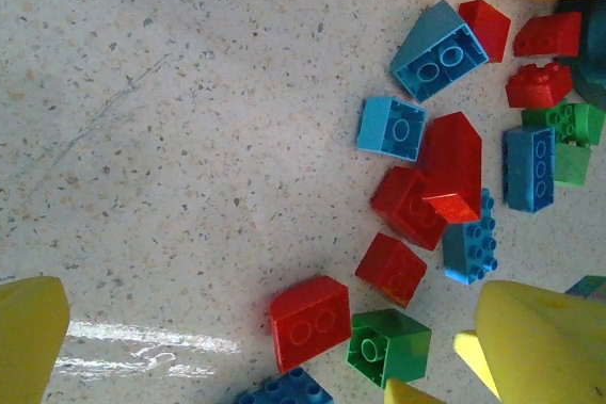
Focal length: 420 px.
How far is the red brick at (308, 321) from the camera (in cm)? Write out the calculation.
Actual size ≈ 3.8 cm
Opposite edges: (290, 287), (325, 350)
Size in pixels = √((325 - 290)² + (350 - 287)²) = 72 px
Distance = focal length × actual size / size in pixels = 420 × 3.8 / 72 = 22.2 cm
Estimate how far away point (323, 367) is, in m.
0.257
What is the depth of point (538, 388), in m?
0.073
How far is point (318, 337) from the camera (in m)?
0.223
